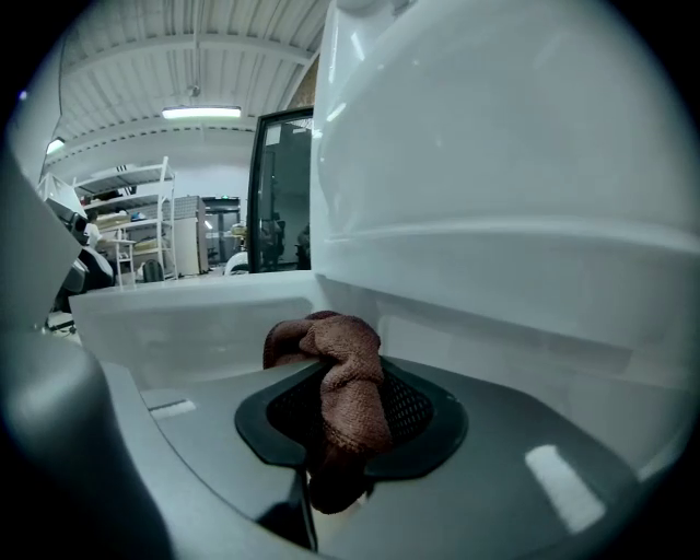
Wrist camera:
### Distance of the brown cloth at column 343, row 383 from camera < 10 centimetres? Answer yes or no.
Yes.

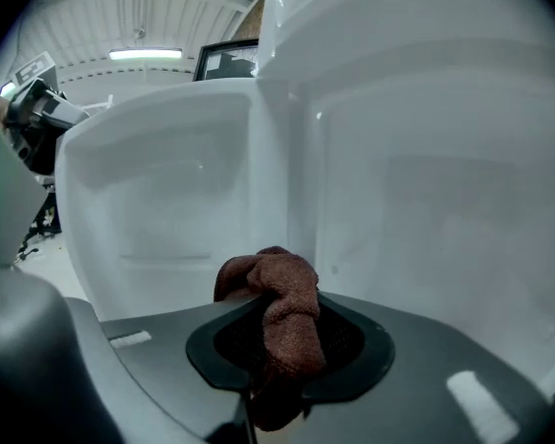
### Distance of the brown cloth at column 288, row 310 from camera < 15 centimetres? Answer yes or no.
Yes.

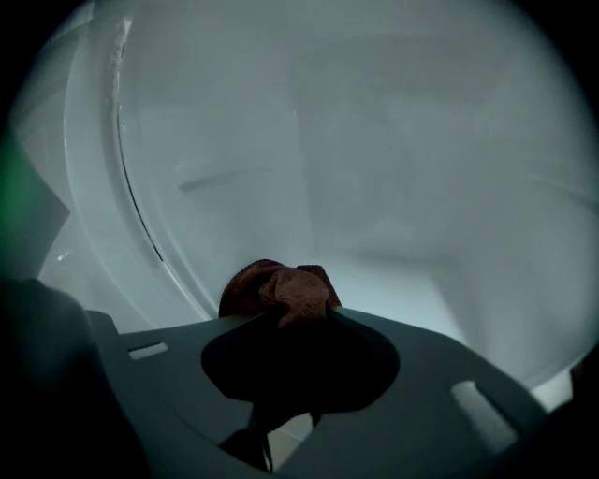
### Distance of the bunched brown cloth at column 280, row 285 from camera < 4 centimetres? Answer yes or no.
No.

